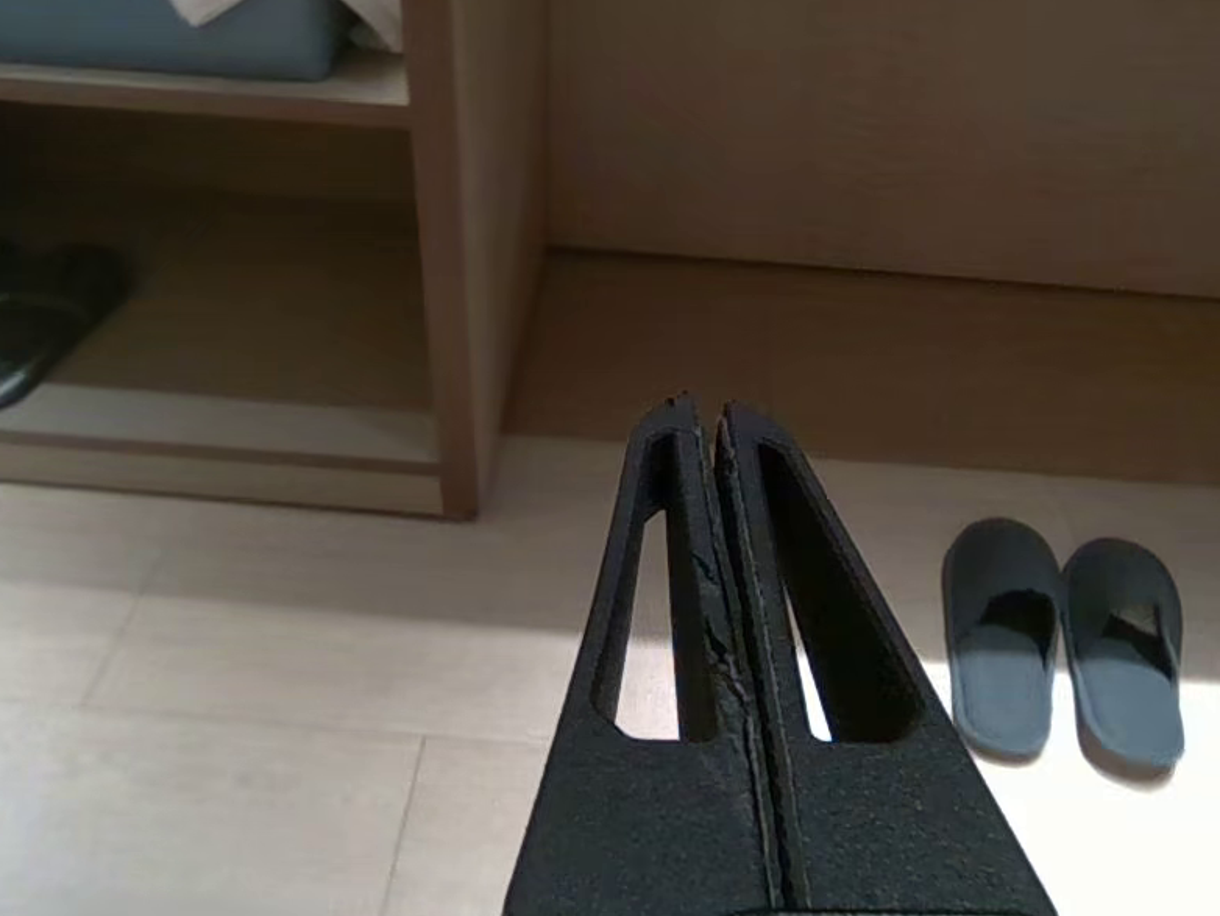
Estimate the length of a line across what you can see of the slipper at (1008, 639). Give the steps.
Real size ≈ 9.5 cm
Opposite edges: (947, 639), (1053, 639)
Size in the image = 1053 - 947 = 106 px
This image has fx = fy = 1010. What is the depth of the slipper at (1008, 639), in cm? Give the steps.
Distance = focal length · real size / size in the image = 1010 · 9.5 / 106 = 90.5 cm
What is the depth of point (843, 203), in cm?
132.7
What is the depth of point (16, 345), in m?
1.024
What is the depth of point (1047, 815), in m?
0.812
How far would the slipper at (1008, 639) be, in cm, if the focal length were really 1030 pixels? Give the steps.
Distance = focal length · real size / size in the image = 1030 · 9.5 / 106 = 92.3 cm
